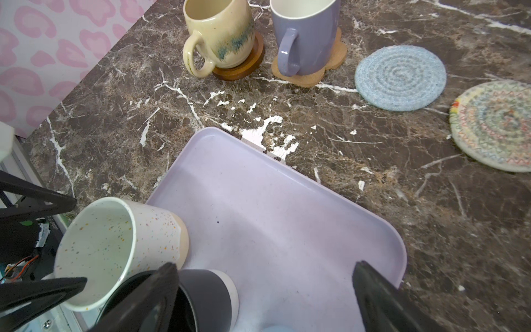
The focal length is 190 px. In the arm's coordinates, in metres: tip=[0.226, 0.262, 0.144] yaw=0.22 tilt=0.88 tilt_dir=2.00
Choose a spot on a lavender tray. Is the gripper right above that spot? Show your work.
Lavender tray: pixel (275, 231)
Spot straight below the gripper: (290, 257)
Gap right in the picture ≈ -0.016 m
Gap up in the picture ≈ 0.027 m
Picture right, in the arm's axes = (cos(yaw), sin(yaw)) = (cos(0.22), sin(0.22)) = (0.976, 0.218)
Picture up, in the arm's axes = (-sin(yaw), cos(yaw)) = (-0.218, 0.976)
Move = gap right × picture right + gap up × picture up = -0.016 × (0.976, 0.218) + 0.027 × (-0.218, 0.976) = (-0.022, 0.023) m
Target = tip + move = (0.226, 0.262) + (-0.022, 0.023) = (0.204, 0.285) m
Length of the move = √((-0.022)² + 0.023²) = 0.032 m
Lined up (within 0.02 m)? 0.032 ≥ 0.02, so no
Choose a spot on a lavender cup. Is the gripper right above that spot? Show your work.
Lavender cup: pixel (305, 20)
Spot straight below the gripper: (290, 257)
Gap right in the picture ≈ 0.041 m
Gap up in the picture ≈ 0.237 m
Picture right, in the arm's axes = (cos(yaw), sin(yaw)) = (cos(0.22), sin(0.22)) = (0.976, 0.218)
Picture up, in the arm's axes = (-sin(yaw), cos(yaw)) = (-0.218, 0.976)
Move = gap right × picture right + gap up × picture up = 0.041 × (0.976, 0.218) + 0.237 × (-0.218, 0.976) = (-0.012, 0.240) m
Target = tip + move = (0.226, 0.262) + (-0.012, 0.240) = (0.214, 0.502) m
Length of the move = √((-0.012)² + 0.240²) = 0.240 m
Lined up (within 0.02 m)? 0.240 ≥ 0.02, so no
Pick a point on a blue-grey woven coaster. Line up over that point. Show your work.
Blue-grey woven coaster: pixel (401, 75)
Spot straight below the gripper: (290, 257)
Gap right in the picture ≈ 0.165 m
Gap up in the picture ≈ 0.213 m
Picture right, in the arm's axes = (cos(yaw), sin(yaw)) = (cos(0.22), sin(0.22)) = (0.976, 0.218)
Picture up, in the arm's axes = (-sin(yaw), cos(yaw)) = (-0.218, 0.976)
Move = gap right × picture right + gap up × picture up = 0.165 × (0.976, 0.218) + 0.213 × (-0.218, 0.976) = (0.115, 0.244) m
Target = tip + move = (0.226, 0.262) + (0.115, 0.244) = (0.341, 0.506) m
Length of the move = √(0.115² + 0.244²) = 0.270 m
Already lined up (within 0.02 m)? 0.270 ≥ 0.02, so no
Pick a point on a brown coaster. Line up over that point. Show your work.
Brown coaster: pixel (231, 74)
Spot straight below the gripper: (290, 257)
Gap right in the picture ≈ -0.084 m
Gap up in the picture ≈ 0.270 m
Picture right, in the arm's axes = (cos(yaw), sin(yaw)) = (cos(0.22), sin(0.22)) = (0.976, 0.218)
Picture up, in the arm's axes = (-sin(yaw), cos(yaw)) = (-0.218, 0.976)
Move = gap right × picture right + gap up × picture up = -0.084 × (0.976, 0.218) + 0.270 × (-0.218, 0.976) = (-0.141, 0.245) m
Target = tip + move = (0.226, 0.262) + (-0.141, 0.245) = (0.085, 0.507) m
Length of the move = √((-0.141)² + 0.245²) = 0.283 m
Already lined up (within 0.02 m)? 0.283 ≥ 0.02, so no
